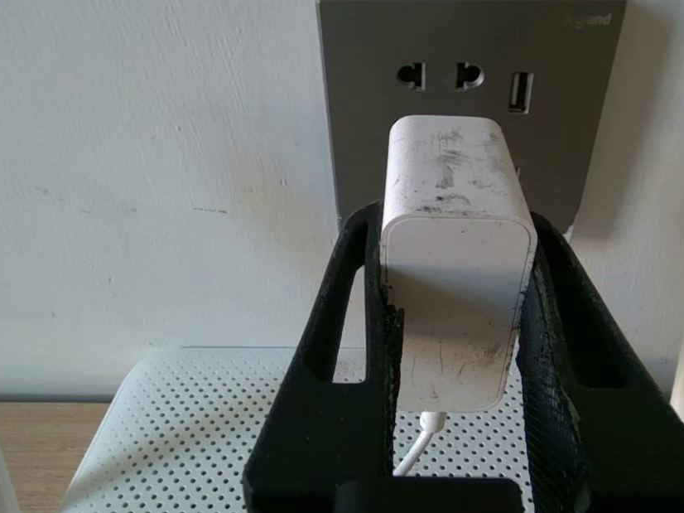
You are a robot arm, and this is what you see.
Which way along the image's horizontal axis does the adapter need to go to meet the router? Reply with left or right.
left

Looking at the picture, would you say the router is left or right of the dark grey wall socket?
left

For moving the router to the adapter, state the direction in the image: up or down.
up

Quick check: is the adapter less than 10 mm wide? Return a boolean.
false

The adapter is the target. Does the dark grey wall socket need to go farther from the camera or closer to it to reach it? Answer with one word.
closer

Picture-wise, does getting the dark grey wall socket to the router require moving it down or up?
down

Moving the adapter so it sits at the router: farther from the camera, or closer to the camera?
farther

